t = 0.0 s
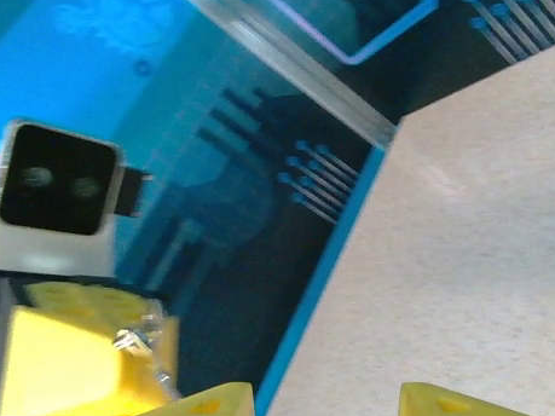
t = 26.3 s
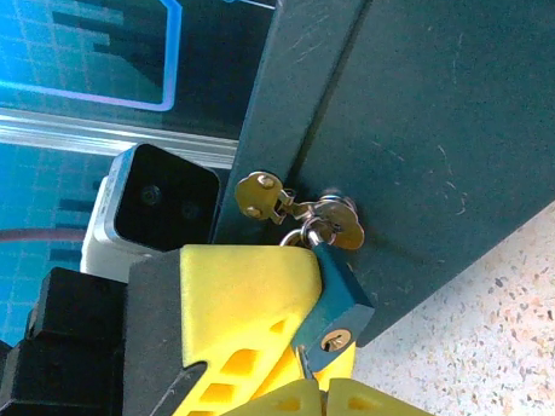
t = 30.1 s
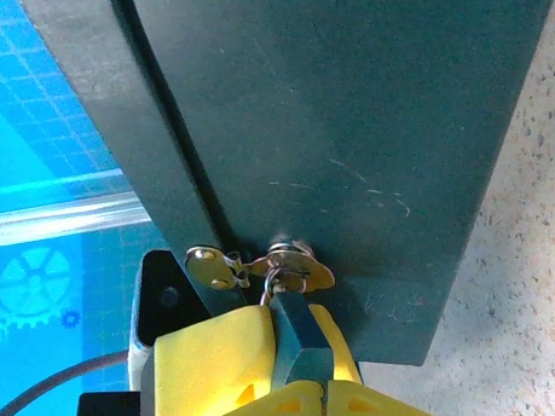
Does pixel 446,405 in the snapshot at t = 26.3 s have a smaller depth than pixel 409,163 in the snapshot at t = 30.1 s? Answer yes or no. no
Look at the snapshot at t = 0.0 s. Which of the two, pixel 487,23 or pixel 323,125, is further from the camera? pixel 323,125
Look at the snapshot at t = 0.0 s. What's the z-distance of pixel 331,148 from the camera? 0.924 m
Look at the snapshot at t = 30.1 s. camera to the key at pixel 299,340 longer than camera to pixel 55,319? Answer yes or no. no
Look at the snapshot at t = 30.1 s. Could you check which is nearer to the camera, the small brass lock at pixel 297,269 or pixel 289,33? pixel 289,33
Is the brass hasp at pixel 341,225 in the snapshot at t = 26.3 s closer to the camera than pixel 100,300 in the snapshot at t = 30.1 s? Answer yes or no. yes
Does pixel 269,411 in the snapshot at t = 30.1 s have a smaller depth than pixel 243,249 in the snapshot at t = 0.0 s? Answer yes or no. yes
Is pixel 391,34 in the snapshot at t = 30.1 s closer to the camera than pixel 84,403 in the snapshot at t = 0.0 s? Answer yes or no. yes
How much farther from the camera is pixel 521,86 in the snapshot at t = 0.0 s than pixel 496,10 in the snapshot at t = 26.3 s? 0.545 m
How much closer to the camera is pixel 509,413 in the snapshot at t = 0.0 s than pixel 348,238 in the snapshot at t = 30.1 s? 0.035 m
